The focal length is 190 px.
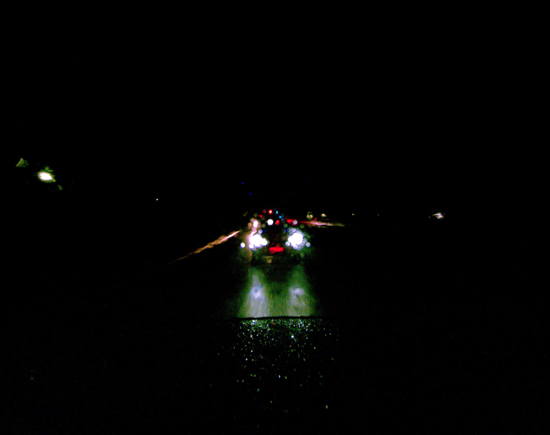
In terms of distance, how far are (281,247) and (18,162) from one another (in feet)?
135

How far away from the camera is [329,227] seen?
27535mm

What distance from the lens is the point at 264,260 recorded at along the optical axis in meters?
6.99

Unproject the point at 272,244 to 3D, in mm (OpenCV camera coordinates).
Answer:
(-142, 871, 6803)

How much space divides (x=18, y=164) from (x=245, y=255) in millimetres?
39324

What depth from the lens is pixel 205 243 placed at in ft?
42.9

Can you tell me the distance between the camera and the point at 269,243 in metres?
6.81

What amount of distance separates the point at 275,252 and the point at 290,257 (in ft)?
5.72

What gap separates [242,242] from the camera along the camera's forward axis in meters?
14.1

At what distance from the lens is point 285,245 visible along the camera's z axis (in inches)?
294

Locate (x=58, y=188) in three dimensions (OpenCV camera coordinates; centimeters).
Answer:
(-4800, -690, 4255)

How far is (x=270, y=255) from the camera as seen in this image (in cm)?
678

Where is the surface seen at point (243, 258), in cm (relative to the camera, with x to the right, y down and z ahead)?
(-143, 167, 833)

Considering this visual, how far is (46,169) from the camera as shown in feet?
141

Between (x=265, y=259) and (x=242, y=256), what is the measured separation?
2505mm

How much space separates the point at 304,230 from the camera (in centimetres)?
2448
